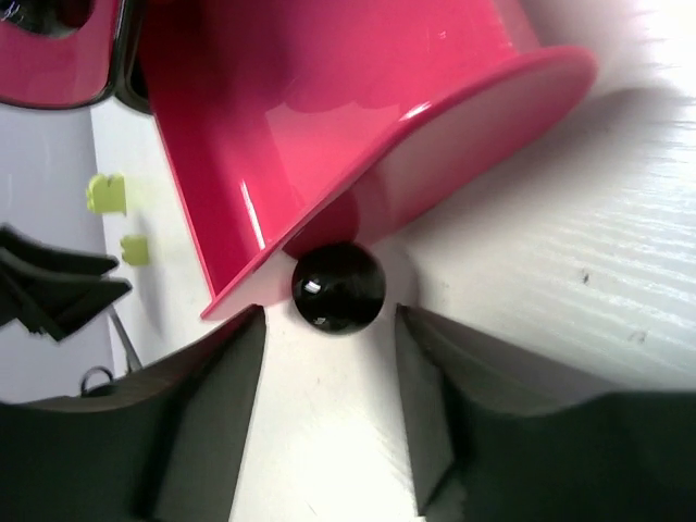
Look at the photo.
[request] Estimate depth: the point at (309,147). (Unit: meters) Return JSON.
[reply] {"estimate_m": 0.173}
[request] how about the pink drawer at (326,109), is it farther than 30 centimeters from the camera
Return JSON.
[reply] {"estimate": false}
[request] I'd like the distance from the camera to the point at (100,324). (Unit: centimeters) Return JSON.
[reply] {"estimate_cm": 89.1}
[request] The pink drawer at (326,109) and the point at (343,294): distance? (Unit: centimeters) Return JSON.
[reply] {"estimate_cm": 7.7}
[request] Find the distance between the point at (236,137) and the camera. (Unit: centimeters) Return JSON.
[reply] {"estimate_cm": 21.3}
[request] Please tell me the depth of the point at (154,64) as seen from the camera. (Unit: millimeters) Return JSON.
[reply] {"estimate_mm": 203}
